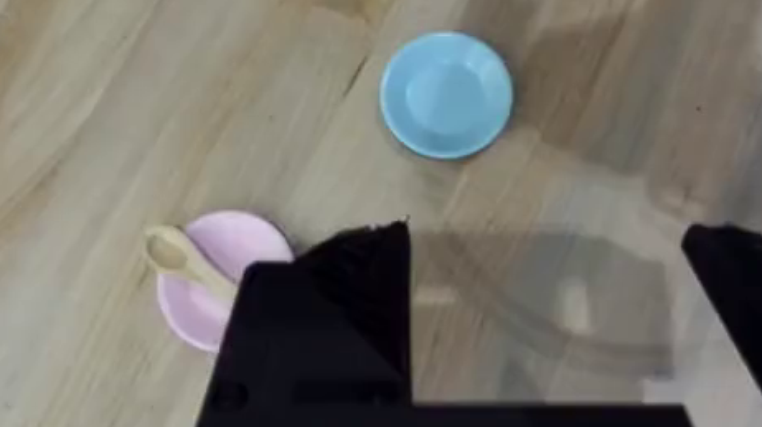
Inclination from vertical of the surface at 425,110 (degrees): 87 degrees
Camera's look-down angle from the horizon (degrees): 79 degrees
